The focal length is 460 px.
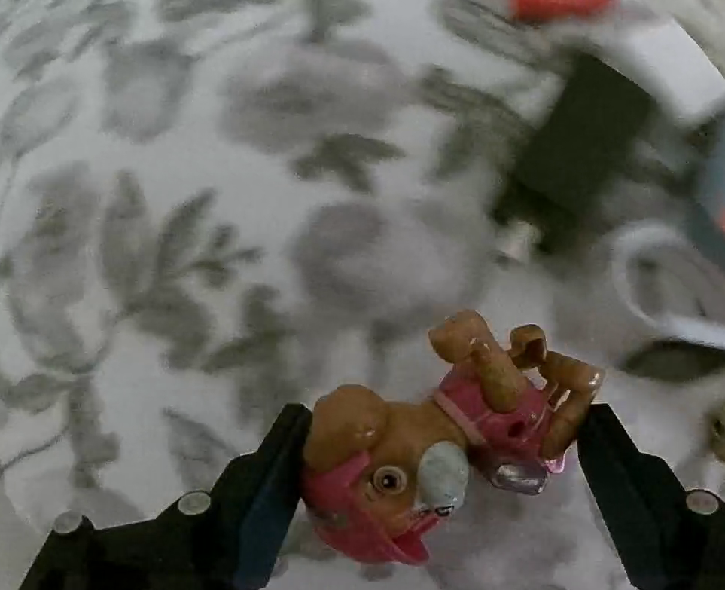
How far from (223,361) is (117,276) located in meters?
0.063

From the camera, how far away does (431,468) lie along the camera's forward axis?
97mm

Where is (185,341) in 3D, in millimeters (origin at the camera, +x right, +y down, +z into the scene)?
(-68, 17, 168)

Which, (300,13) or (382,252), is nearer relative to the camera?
(382,252)

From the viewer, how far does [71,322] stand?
0.178 m

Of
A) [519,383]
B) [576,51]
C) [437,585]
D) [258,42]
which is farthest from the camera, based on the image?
[258,42]

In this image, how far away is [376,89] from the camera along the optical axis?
0.174 meters

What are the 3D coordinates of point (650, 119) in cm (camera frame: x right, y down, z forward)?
(8.8, -5.6, 11.8)

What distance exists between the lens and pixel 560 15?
0.545 feet

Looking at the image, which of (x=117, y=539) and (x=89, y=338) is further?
(x=89, y=338)

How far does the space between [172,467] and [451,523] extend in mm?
106

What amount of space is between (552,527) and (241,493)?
0.367 feet

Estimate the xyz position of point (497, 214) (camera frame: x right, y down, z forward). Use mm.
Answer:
(47, -29, 158)

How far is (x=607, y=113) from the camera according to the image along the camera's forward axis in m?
0.120

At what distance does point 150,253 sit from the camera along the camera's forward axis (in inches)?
6.94

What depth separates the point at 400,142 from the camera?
0.553ft

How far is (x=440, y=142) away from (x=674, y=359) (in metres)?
0.117

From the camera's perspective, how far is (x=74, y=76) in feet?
0.670

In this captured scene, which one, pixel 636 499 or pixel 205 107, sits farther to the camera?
pixel 205 107

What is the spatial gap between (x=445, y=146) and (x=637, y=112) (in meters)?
0.072

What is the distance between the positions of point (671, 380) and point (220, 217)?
0.177 metres

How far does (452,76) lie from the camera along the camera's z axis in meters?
0.170

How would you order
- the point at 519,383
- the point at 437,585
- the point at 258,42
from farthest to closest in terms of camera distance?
the point at 258,42 > the point at 437,585 > the point at 519,383
